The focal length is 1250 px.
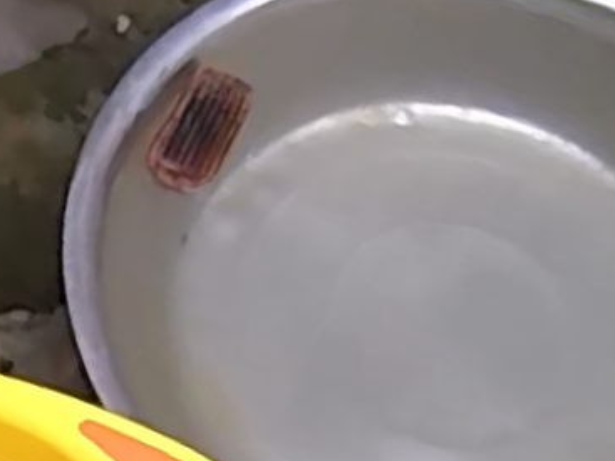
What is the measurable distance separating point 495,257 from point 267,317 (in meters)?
0.222

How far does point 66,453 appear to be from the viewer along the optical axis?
45.0 centimetres

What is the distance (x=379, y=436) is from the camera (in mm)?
1047

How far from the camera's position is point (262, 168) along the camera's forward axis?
116.0 cm

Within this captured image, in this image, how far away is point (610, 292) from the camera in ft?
3.757

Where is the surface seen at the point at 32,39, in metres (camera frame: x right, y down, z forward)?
(-0.283, -0.196, 1.288)

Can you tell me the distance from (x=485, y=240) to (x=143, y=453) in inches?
29.45

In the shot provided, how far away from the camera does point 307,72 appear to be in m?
1.186

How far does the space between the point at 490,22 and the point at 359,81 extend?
136 millimetres

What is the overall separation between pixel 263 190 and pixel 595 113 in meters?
0.316

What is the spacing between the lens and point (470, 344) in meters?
1.113

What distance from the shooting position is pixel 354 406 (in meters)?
1.059

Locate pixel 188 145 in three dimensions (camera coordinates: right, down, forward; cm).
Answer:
(-10.4, -7.3, 108.9)

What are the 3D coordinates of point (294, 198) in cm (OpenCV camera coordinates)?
(-1.3, -2.8, 115.1)

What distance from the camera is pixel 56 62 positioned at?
1272mm

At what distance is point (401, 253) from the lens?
3.773ft

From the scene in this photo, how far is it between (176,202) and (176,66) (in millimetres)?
117
